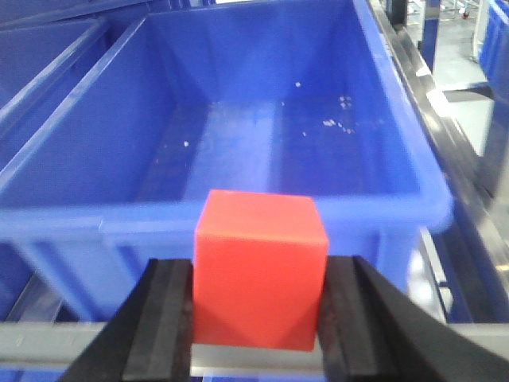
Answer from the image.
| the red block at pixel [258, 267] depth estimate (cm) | 10.0 |
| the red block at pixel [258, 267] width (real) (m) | 0.033 |
